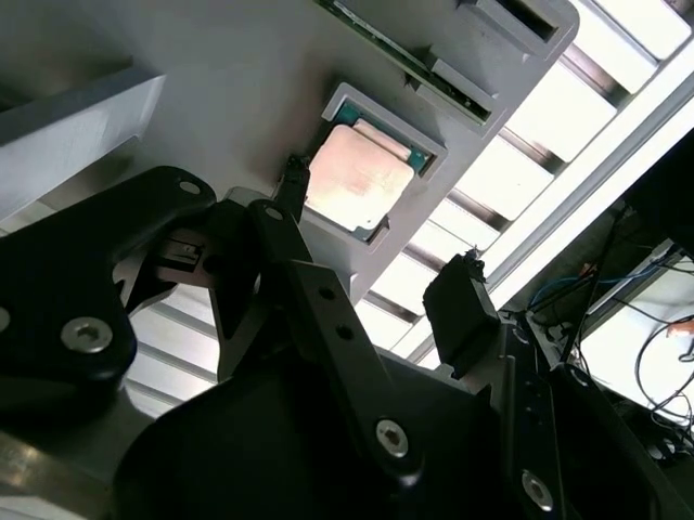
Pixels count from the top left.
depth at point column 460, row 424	8.1 cm.
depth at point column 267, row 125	20.1 cm.
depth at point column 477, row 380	10.7 cm.
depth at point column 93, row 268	7.1 cm.
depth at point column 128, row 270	8.3 cm.
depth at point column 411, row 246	24.4 cm.
